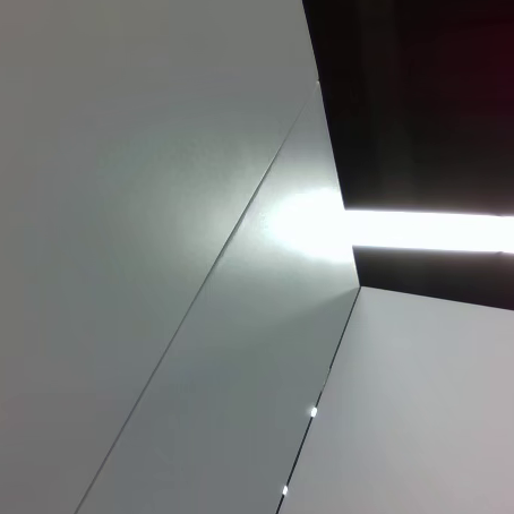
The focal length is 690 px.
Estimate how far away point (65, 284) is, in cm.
51.7
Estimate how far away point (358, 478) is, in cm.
90.5
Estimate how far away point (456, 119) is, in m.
2.282
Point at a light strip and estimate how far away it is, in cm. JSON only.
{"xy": [374, 229], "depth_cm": 275.5}
